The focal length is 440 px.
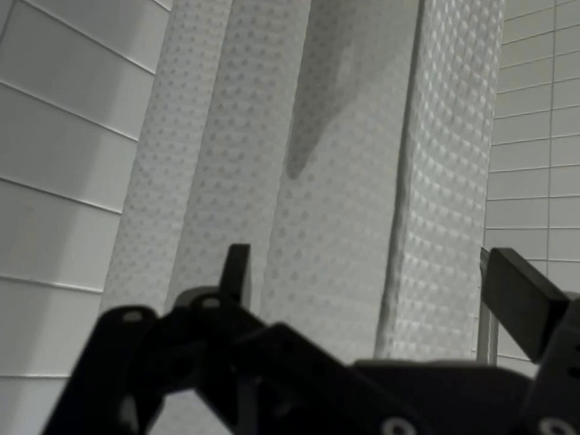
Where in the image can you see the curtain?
[336, 229]

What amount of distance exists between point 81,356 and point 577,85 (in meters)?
1.224

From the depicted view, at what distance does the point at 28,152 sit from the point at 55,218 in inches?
2.43

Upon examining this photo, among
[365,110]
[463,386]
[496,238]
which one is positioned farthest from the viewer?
[496,238]

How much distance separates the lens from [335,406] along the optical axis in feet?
0.239

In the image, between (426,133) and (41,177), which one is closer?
(426,133)

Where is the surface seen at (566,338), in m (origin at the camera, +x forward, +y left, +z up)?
(0.096, -0.060, -0.026)

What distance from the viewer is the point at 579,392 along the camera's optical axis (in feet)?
0.259

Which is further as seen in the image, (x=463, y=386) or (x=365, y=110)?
(x=365, y=110)

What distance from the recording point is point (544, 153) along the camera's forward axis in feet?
3.424

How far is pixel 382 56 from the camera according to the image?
20.4cm

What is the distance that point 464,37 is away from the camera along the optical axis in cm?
23.3

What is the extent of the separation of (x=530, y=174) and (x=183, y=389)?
3.677ft

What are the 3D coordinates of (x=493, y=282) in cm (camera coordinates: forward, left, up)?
(15.7, -7.2, -2.3)

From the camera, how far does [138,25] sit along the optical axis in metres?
0.449

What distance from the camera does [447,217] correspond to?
22.5 centimetres

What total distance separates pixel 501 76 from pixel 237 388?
4.181 feet

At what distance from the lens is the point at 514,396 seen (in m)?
0.087
